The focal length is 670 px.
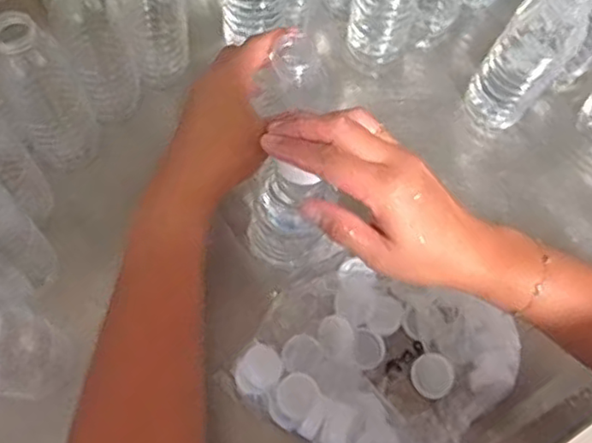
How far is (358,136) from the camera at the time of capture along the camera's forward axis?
1.316 ft

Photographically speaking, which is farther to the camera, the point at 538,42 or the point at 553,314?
the point at 538,42

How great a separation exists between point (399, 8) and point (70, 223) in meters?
0.346

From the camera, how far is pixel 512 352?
20.62 inches

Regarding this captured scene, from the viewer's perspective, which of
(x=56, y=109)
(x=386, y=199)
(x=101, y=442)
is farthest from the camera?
(x=56, y=109)

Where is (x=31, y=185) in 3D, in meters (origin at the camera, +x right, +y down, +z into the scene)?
(-0.211, -0.030, 0.530)

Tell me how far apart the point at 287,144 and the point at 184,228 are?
3.09 inches

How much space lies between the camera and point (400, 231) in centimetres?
39.1

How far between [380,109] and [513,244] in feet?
0.842

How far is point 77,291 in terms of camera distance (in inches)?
22.31

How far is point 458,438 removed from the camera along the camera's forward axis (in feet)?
1.696

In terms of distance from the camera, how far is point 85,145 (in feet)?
1.909

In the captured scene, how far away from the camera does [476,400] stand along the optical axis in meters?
0.530

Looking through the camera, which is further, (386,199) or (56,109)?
(56,109)

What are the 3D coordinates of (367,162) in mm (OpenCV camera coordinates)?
(42, -35, 391)

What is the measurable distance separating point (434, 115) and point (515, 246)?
0.814 ft

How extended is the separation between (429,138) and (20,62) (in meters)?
0.361

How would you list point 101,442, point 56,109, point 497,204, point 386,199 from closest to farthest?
point 101,442 < point 386,199 < point 56,109 < point 497,204

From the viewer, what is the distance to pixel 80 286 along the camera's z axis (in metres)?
0.570

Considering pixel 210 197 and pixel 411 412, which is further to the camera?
pixel 411 412

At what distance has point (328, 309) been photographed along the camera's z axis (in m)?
0.546

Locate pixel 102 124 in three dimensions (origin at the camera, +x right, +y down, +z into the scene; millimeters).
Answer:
(-173, -87, 588)

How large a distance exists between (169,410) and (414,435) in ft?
0.737
